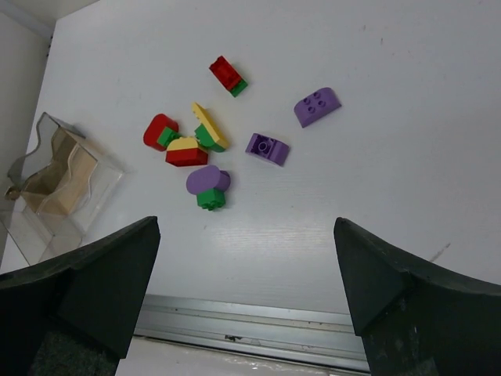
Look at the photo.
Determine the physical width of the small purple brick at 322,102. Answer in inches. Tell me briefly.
1.4in or so.
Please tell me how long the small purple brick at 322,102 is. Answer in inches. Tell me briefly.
Approximately 2.4in.
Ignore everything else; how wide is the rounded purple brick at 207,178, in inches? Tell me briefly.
About 1.4in across.
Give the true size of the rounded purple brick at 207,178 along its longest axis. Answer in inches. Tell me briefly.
2.7in end to end.
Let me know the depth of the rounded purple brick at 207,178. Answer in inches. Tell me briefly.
18.4in, roughly.
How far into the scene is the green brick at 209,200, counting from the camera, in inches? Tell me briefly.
Somewhere near 18.0in.
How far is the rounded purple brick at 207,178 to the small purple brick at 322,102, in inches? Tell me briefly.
7.9in
